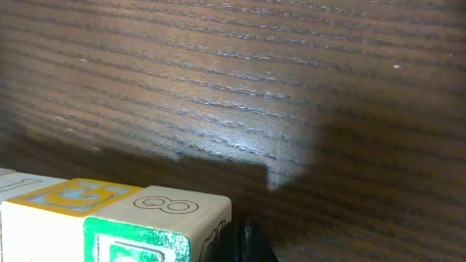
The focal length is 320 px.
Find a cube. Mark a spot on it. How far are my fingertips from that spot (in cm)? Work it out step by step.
Where the fingertips would meet: at (232, 248), depth ≈ 9.5 cm
Cube: at (152, 232), depth ≈ 7.7 cm
Forward = object depth - fingertip depth = 7.7 - 9.5 = -1.8 cm
Right of the fingertips ≈ -1.9 cm
Down from the fingertips ≈ -1.1 cm
Total distance = √(forward² + right² + down²) = √((-1.8)² + (-1.9)² + (-1.1)²) = 2.8 cm
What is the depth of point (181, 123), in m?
0.10
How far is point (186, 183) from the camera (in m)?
0.10
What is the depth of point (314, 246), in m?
0.09
